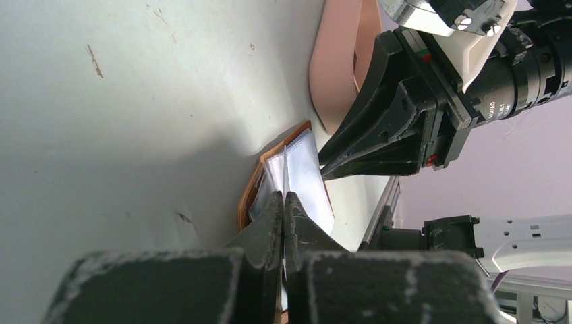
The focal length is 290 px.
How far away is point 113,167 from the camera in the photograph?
103 mm

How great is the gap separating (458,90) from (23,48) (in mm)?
182

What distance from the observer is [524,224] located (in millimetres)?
367

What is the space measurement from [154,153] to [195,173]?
2.4 cm

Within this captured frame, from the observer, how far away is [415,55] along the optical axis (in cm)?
16.5

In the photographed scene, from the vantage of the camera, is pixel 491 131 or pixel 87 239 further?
pixel 491 131

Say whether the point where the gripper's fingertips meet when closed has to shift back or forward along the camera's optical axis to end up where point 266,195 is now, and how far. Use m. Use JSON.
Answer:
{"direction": "forward", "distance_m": 0.030}

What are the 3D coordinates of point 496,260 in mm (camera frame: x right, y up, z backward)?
(270, -125, -370)

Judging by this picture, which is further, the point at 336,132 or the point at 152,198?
the point at 336,132

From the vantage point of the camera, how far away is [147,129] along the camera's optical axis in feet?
0.380

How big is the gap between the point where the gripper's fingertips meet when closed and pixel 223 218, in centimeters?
3.5

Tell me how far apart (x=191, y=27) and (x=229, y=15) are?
3.5 cm

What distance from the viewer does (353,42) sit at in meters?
0.241

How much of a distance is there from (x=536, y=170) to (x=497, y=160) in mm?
73

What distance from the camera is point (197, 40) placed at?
0.142 m

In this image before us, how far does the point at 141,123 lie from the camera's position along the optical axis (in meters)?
0.114

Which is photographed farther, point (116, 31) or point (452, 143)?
point (452, 143)

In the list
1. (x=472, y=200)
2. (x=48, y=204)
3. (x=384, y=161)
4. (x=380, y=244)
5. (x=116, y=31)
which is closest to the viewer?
(x=48, y=204)

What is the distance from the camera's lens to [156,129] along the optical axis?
12.0cm

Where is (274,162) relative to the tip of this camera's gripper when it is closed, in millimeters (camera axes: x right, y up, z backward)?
(-7, 18, -41)

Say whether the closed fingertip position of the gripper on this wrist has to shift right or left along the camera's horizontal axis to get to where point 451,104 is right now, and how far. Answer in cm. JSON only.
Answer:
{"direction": "right", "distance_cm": 8.9}

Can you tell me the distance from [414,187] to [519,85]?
2.054 feet

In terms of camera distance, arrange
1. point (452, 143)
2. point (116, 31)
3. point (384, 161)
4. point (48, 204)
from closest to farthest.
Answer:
point (48, 204) < point (116, 31) < point (452, 143) < point (384, 161)

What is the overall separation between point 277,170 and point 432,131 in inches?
3.90

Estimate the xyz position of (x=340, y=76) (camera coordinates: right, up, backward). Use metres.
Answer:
(0.044, 0.071, -0.238)

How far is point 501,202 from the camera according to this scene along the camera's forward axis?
67.0 cm

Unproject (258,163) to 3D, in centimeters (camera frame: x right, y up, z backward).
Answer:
(-1.9, 0.0, -18.5)
